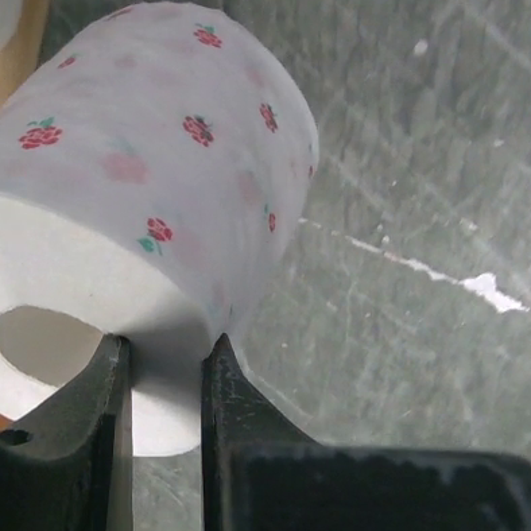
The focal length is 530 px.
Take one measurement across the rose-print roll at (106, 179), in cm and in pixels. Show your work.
Physical span ≈ 14.3 cm
Edge pixels: (2, 412), (186, 5)
Apparent span = √((186 - 2)² + (412 - 5)²) = 447 px
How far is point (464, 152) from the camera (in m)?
0.30
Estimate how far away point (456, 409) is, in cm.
35.8
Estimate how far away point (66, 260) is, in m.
0.11
